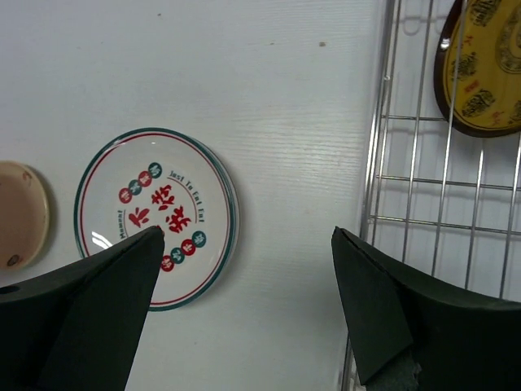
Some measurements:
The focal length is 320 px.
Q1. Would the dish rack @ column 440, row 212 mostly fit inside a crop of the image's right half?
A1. yes

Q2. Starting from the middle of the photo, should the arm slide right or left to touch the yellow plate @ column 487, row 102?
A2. right

